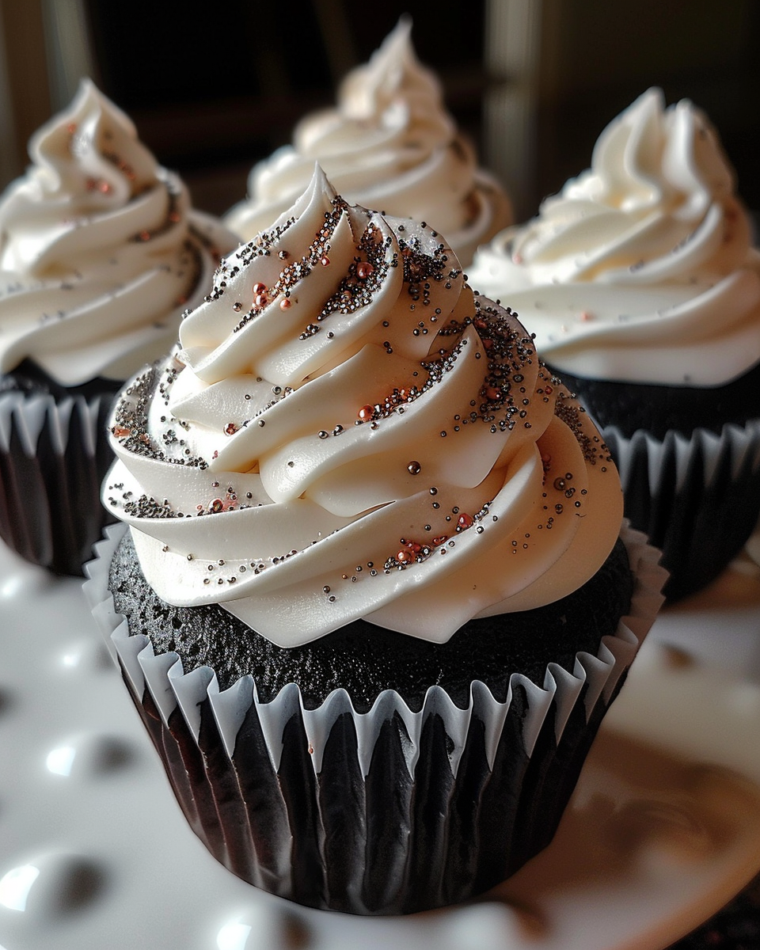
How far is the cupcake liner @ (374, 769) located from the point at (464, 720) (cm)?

1.3

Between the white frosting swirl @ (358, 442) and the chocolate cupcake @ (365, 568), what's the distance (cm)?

1.5

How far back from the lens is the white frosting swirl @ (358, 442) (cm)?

17.3

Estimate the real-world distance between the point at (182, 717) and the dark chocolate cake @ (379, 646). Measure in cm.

2.9

